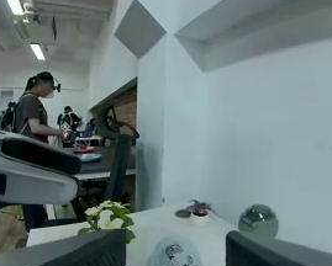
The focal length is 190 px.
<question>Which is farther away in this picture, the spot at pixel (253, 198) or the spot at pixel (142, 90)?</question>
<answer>spot at pixel (142, 90)</answer>
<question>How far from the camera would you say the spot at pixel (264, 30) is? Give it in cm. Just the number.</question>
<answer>51.7</answer>
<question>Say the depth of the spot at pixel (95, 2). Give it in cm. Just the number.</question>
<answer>246.6</answer>
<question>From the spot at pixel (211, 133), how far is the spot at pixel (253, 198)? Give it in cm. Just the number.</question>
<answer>32.1</answer>
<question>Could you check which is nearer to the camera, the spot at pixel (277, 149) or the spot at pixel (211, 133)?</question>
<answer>spot at pixel (277, 149)</answer>
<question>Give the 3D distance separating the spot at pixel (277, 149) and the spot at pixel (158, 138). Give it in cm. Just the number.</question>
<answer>49.0</answer>
